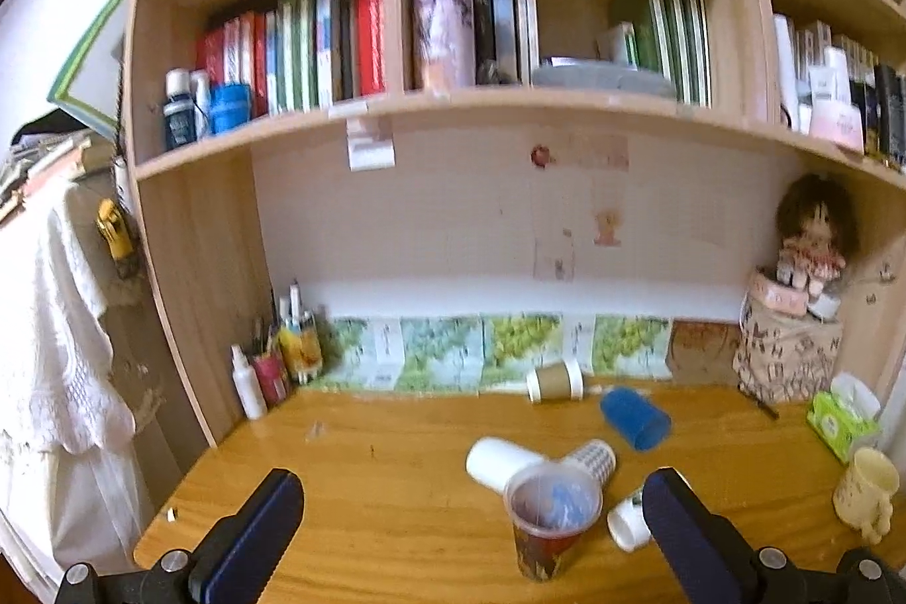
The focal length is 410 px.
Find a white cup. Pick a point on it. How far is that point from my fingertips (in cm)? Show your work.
Where the fingertips would meet: at (468, 462), depth ≈ 13.1 cm
White cup: at (495, 461), depth ≈ 47.0 cm
Forward = object depth - fingertip depth = 47.0 - 13.1 = 33.9 cm
Right of the fingertips ≈ 3.1 cm
Down from the fingertips ≈ 9.0 cm
Distance = √(forward² + right² + down²) = √(33.9² + 3.1² + 9.0²) = 35.2 cm
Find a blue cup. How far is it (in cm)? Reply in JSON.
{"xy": [642, 422], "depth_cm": 51.1}
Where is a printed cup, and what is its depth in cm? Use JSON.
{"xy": [550, 503], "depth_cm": 38.3}
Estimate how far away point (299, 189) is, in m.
0.646
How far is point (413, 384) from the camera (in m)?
0.721
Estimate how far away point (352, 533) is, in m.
0.433
